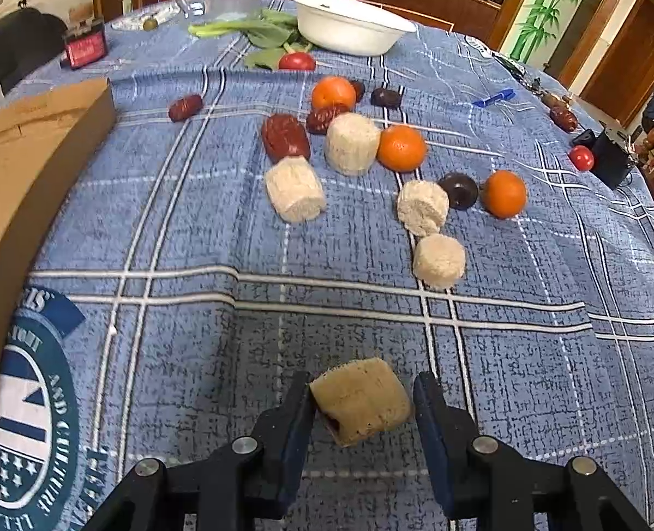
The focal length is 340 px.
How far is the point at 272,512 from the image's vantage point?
0.06m

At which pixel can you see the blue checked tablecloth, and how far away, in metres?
(531, 388), 0.139 metres

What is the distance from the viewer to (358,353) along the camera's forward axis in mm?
142

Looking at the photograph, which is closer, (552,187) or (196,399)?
(196,399)

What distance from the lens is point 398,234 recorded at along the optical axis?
185 millimetres

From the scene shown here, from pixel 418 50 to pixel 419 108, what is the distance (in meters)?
0.19

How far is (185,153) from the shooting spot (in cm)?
20.4

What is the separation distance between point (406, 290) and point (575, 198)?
218 mm

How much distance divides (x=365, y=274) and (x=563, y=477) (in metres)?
0.13

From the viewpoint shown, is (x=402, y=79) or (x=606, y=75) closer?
(x=402, y=79)

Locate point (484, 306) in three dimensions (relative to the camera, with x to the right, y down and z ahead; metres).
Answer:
(0.084, 0.021, 0.165)

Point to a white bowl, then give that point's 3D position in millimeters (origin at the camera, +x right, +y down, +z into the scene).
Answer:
(347, 29), at (14, -249, 288)

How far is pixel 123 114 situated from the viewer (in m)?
0.23

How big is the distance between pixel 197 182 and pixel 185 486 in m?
0.17

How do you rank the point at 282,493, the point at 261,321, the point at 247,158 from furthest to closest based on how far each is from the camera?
the point at 247,158
the point at 261,321
the point at 282,493

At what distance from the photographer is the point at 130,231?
0.537ft

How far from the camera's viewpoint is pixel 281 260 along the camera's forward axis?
165 millimetres

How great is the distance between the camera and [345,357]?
0.462 feet

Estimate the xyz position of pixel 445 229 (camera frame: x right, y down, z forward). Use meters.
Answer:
(0.071, -0.022, 0.193)
